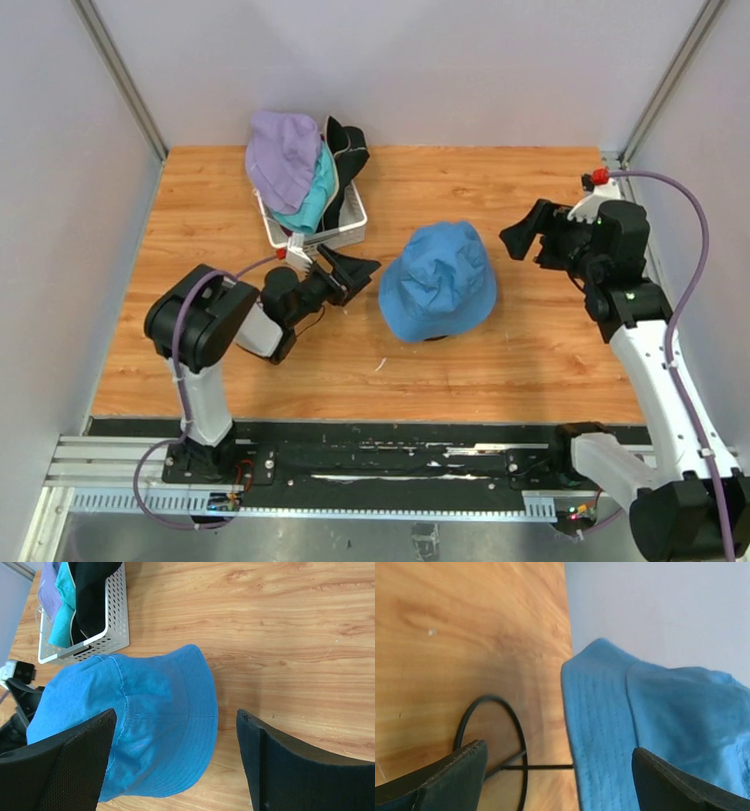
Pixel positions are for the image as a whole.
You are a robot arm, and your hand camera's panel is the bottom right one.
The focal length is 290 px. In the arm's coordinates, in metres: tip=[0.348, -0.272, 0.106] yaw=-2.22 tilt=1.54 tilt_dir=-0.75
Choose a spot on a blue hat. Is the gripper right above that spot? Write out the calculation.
Blue hat: at (605, 731)
Spot straight below the gripper: (409, 766)
Error right in the image ≈ 0.030 m
Error up in the image ≈ 0.024 m
Image right, in the arm's axes = (cos(yaw), sin(yaw)) = (cos(-2.22), sin(-2.22)) = (-0.605, -0.797)
Image up, in the arm's axes = (-sin(yaw), cos(yaw)) = (0.797, -0.605)
Move = error right × image right + error up × image up = 0.030 × (-0.605, -0.797) + 0.024 × (0.797, -0.605) = (0.001, -0.038) m
New position = tip + move = (0.348, -0.272) + (0.001, -0.038) = (0.349, -0.310) m
Length of the move = √(0.001² + (-0.038)²) = 0.038 m
Lined up (within 0.02 m)? 0.038 ≥ 0.02, so no
